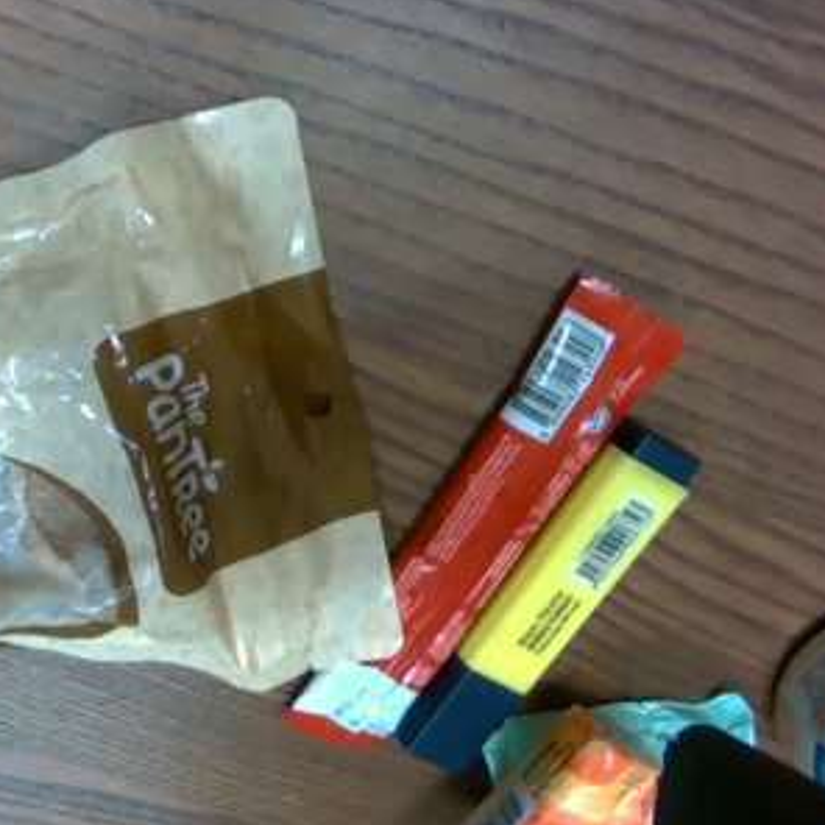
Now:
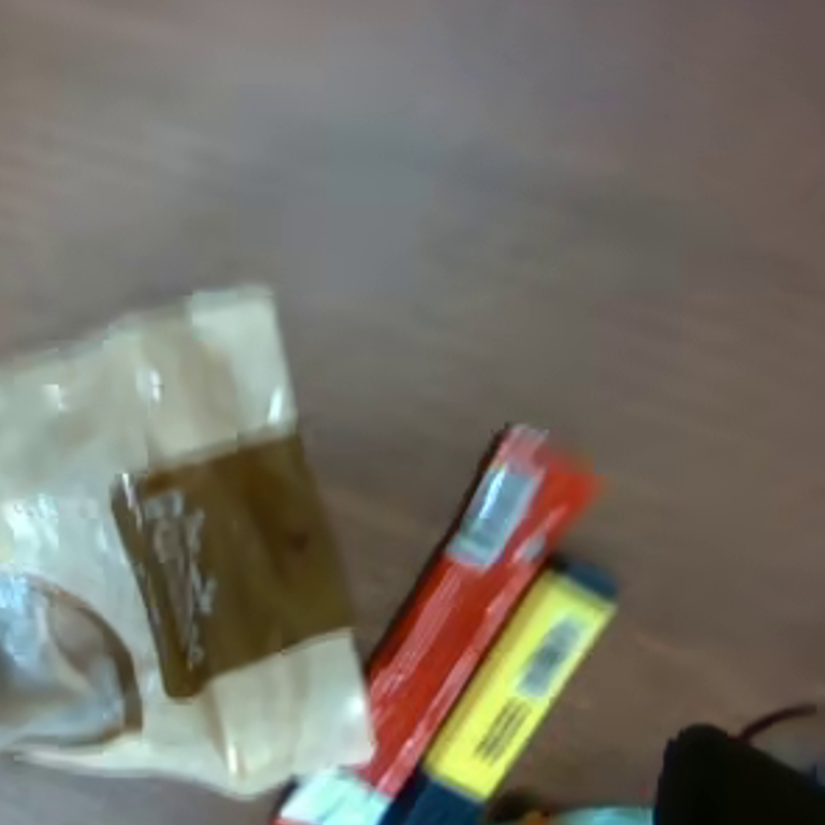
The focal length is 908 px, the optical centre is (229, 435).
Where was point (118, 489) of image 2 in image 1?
[104, 351]
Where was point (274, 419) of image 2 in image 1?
[294, 262]
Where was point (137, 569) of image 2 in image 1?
[130, 445]
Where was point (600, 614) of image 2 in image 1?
[670, 496]
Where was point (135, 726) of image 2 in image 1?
[130, 621]
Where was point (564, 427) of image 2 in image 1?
[643, 278]
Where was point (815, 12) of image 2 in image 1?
out of view
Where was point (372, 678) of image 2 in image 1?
[402, 566]
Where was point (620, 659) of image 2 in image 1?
[688, 545]
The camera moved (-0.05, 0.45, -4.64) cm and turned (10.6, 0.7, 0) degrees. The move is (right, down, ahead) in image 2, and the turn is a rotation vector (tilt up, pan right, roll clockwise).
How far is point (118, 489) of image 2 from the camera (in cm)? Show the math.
In image 1: (104, 351)
Lens distortion: small
Corrected for the turn = (104, 351) rotated by (-10.6, -0.7, 0) degrees = (93, 519)
Parallax in y = 519 - 489 = 30 px
Pixels from centre = 519 - 435 = 84 px
Depth = (focal length * move down - pixels from centre * move ahead) / parallax = (908 * 0.45 - 84 * (-4.64)) / 30 = (408.6 - (-389.76)) / 30 = 798.36 / 30 = 26.6 cm
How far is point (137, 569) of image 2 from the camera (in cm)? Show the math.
In image 1: (130, 445)
Lens distortion: small
Corrected for the turn = (130, 445) rotated by (-10.6, -0.7, 0) degrees = (117, 615)
Parallax in y = 615 - 569 = 46 px
Pixels from centre = 615 - 435 = 180 px
Depth = (focal length * move down - pixels from centre * move ahead) / parallax = (908 * 0.45 - 180 * (-4.64)) / 46 = (408.6 - (-835.2)) / 46 = 1243.8 / 46 = 27.0 cm
